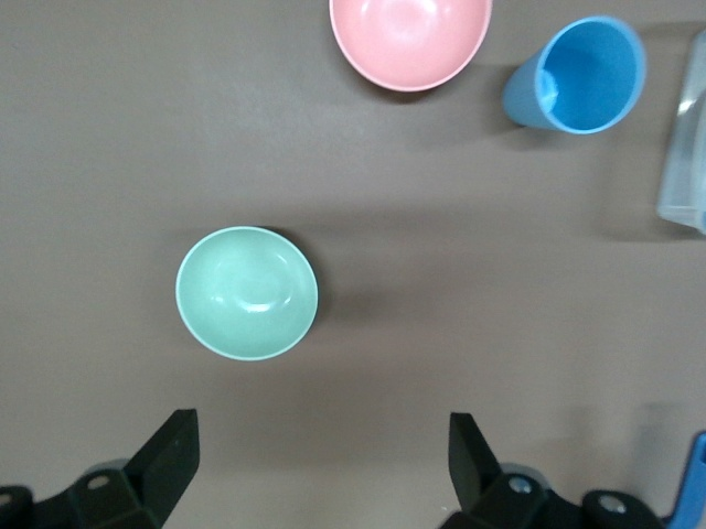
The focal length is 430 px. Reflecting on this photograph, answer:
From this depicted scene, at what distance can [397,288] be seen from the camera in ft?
1.536

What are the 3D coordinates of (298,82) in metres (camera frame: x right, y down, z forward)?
(-0.056, -0.178, 0.411)

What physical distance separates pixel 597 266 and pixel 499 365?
6.14 inches

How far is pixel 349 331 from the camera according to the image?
0.478m

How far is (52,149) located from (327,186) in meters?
0.272

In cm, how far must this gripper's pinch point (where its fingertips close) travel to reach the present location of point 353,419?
36.3

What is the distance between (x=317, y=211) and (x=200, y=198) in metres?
0.120

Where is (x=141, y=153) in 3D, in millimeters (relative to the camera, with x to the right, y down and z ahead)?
(-212, -112, 421)

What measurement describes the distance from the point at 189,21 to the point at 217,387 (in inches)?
14.93

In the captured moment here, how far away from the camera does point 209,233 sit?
44.6cm

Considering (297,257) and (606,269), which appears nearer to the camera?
(297,257)

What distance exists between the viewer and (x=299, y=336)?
42.7 centimetres

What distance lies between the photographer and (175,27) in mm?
394

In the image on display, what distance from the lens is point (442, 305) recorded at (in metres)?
0.475

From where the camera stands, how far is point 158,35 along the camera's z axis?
39.5 centimetres

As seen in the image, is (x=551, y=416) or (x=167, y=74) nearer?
(x=167, y=74)

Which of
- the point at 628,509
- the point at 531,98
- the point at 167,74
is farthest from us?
the point at 167,74

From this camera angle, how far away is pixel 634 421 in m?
0.524

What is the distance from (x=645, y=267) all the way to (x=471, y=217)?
0.693 ft

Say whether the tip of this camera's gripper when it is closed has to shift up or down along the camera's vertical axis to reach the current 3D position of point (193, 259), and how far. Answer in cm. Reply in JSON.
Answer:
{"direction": "up", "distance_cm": 6.6}

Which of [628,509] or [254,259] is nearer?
[628,509]

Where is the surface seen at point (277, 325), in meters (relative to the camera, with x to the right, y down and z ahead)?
(-0.083, 0.063, 0.453)

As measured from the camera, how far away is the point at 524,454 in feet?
1.735

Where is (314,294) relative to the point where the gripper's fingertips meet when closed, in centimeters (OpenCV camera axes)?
(-3.0, -3.1, 26.8)

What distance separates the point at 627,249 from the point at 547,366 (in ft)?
0.520

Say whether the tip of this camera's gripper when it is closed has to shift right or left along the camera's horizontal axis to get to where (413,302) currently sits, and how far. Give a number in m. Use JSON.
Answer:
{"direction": "right", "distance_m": 0.074}

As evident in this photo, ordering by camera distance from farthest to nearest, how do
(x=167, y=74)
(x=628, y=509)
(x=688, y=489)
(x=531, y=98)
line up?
(x=688, y=489) > (x=167, y=74) > (x=531, y=98) > (x=628, y=509)
